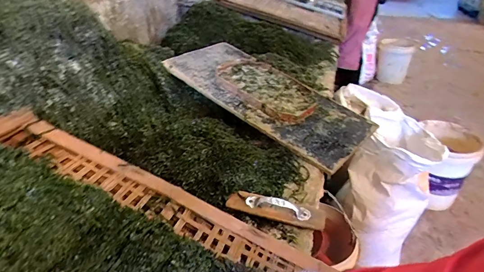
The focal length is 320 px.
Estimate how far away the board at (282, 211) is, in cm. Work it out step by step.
Endpoints: (227, 199), (325, 220)
Real span: about 22.7 cm
Span in pixels = sqrt((325 - 227)^2 + (220 - 199)^2) = 100 px
Depth = focal length * real span / span in pixels = 320 * 22.7 / 100 = 72.6 cm
